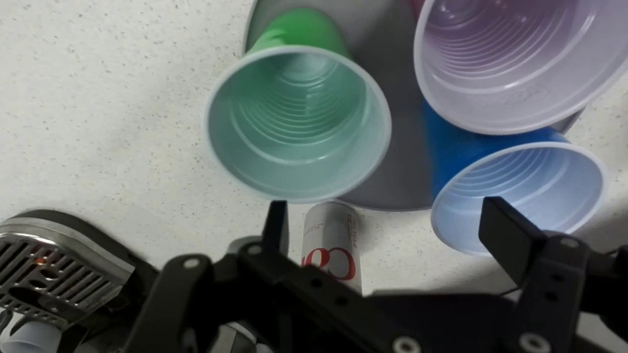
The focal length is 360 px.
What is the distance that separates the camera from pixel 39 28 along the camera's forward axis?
27.0 centimetres

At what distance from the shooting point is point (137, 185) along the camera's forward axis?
0.371m

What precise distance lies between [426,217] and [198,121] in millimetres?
252

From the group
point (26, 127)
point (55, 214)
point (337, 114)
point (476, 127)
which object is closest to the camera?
point (476, 127)

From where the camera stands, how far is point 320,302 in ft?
0.272

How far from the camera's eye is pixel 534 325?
73 millimetres

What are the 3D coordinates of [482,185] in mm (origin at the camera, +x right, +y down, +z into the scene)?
(118, 9, 257)

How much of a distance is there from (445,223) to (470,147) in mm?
56

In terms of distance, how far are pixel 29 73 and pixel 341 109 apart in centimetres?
26.0

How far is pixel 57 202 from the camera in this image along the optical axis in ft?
1.282

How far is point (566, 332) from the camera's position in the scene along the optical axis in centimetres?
7.1

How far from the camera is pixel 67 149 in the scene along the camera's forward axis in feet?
1.129

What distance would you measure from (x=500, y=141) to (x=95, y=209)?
15.91 inches

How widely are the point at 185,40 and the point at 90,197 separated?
0.728 feet

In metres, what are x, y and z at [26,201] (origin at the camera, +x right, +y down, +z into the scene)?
(-0.317, 0.032, 0.391)

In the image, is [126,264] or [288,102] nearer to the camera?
[288,102]

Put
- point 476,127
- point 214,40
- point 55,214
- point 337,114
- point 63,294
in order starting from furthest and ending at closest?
point 63,294 → point 55,214 → point 214,40 → point 337,114 → point 476,127

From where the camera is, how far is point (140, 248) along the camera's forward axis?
1.437 ft

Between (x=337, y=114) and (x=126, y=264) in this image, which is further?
(x=126, y=264)

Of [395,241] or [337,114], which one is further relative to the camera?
[395,241]

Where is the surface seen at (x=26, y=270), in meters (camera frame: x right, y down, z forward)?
(-0.325, 0.110, 0.401)

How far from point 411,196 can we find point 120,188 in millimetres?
300

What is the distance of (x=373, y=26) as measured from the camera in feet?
0.843
